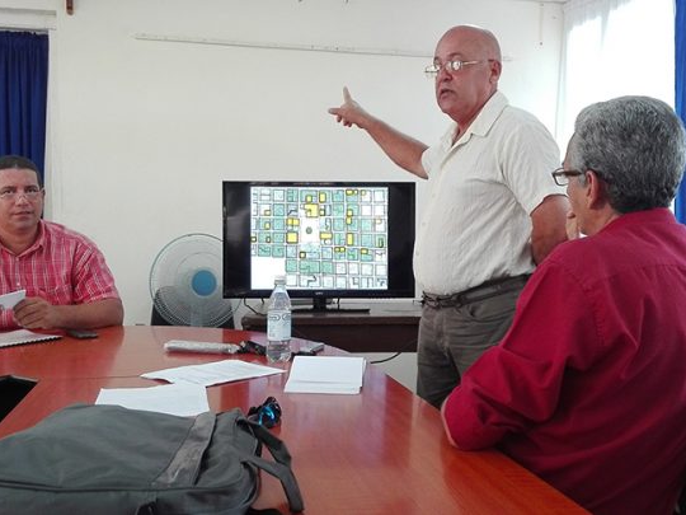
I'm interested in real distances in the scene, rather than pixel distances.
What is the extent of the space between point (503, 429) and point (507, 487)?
14 cm

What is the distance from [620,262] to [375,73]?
131 inches

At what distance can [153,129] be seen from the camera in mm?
4039

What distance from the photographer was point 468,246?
2.18 meters

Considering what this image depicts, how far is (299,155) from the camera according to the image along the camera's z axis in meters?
4.21

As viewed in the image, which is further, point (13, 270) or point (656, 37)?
point (656, 37)

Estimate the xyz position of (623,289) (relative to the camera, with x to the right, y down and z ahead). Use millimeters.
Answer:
(452, 51, 1130)

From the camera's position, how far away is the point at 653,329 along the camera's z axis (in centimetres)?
114

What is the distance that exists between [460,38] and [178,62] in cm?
219

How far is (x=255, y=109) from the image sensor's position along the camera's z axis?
163 inches

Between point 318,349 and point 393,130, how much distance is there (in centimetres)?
105

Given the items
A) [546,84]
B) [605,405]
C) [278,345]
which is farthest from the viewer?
[546,84]

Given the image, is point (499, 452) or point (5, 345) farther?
point (5, 345)

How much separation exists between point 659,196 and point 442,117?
10.5 feet

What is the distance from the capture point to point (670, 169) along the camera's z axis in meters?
1.23

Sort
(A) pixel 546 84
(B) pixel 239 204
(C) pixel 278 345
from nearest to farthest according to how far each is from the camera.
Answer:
1. (C) pixel 278 345
2. (B) pixel 239 204
3. (A) pixel 546 84

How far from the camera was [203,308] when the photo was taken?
360cm

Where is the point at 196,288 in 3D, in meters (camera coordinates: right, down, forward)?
(-0.75, 0.16, 3.62)

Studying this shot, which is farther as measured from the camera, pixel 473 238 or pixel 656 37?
pixel 656 37

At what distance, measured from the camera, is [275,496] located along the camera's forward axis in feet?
3.42

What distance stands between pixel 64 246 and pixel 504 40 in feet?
10.0

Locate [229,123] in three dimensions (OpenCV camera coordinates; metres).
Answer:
(-0.66, -0.78, 4.12)

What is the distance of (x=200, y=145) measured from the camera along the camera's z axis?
13.4ft
